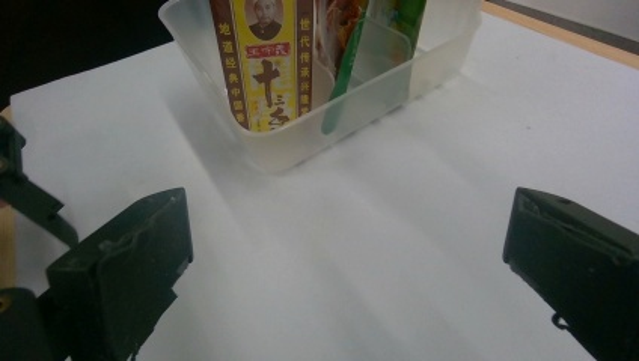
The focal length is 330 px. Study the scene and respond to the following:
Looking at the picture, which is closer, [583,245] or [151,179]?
[583,245]

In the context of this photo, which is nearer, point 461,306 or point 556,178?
point 461,306

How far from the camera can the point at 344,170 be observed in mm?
248

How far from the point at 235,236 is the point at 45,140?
0.767 ft

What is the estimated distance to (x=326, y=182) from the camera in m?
0.242

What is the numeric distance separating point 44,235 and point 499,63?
41.2cm

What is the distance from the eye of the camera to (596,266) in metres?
0.063

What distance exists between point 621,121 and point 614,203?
87 mm

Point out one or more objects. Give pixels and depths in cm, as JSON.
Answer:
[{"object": "tub", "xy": [354, 97], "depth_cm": 22.9}]

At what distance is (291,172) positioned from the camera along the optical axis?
25.1cm

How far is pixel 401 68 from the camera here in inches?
9.38

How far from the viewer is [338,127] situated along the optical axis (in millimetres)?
246

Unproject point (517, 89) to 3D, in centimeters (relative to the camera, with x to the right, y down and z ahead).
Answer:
(17.5, -8.0, 28.6)

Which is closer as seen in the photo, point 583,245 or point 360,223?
point 583,245

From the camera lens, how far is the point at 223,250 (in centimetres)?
21.6

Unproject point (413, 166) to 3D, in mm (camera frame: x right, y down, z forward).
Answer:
(71, -10, 244)

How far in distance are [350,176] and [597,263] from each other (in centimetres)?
18.4

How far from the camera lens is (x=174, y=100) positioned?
0.329 meters
